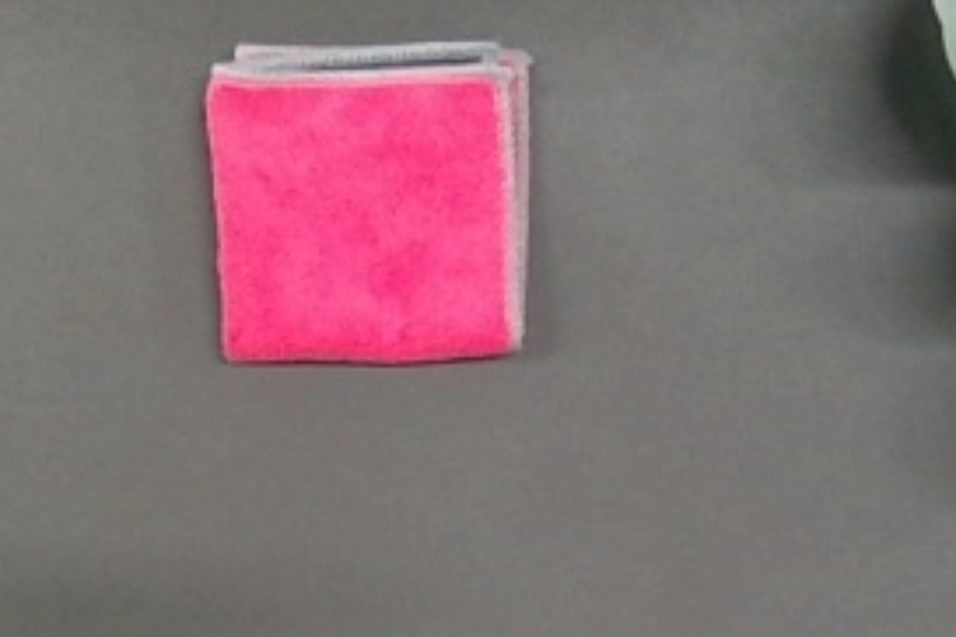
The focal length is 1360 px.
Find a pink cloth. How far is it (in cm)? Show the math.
Pixel: (365, 162)
Edges: (367, 50), (367, 362)
Apparent size = 362 - 50 = 312 px
Actual size ≈ 12.1 cm
Distance = focal length * actual size / apparent size = 1360 * 12.1 / 312 = 52.7 cm
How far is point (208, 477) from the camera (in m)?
0.569
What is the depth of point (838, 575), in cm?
56.9
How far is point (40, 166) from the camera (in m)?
0.547
